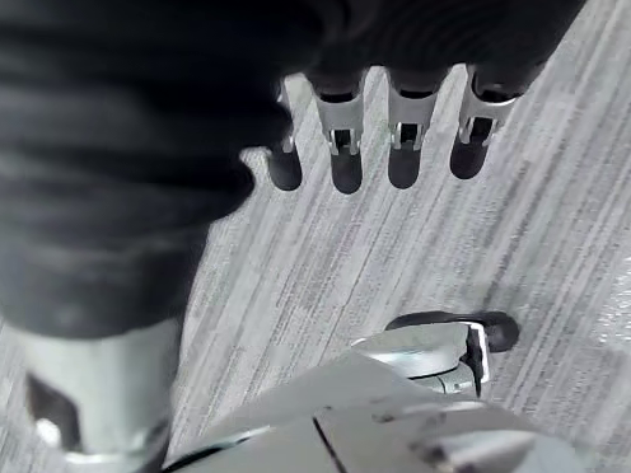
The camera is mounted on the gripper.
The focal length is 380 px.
- What's the range from the camera to the point at (308, 220)?
(A) 0.641 m
(B) 1.094 m
- A
- The point at (141, 351) is how far from the camera?
(A) 0.066 m
(B) 0.045 m
(C) 0.030 m
(D) 0.098 m
- A
- how far the point at (433, 196) from the point at (629, 271)
(A) 0.271 m
(B) 0.468 m
- A
